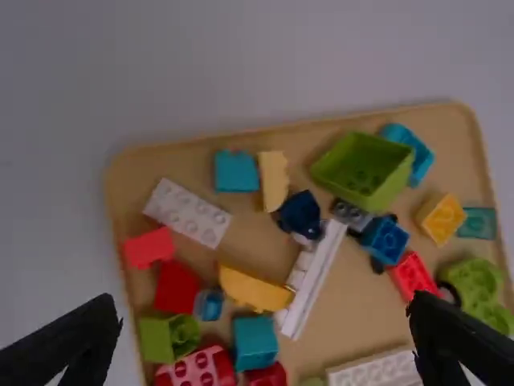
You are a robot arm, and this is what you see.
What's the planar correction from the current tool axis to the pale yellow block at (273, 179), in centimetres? Right: 0.7 cm and down: 2.7 cm
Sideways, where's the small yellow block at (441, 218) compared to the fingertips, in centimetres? Right: 17.4 cm
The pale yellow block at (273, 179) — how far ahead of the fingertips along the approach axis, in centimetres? 16.3 cm
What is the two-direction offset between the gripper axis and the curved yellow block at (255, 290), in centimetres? Left: 0.7 cm and down: 9.7 cm
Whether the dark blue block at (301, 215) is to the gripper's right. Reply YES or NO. YES
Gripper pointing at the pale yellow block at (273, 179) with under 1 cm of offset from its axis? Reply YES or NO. NO
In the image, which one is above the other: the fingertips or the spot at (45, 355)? The fingertips
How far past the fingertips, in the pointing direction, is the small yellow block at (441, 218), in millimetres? 196 mm
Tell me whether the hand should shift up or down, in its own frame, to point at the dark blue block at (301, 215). Down
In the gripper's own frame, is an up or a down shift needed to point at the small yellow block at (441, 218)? Down
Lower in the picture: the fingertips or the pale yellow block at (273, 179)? The fingertips
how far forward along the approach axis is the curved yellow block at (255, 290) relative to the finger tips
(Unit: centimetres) 11.3 cm
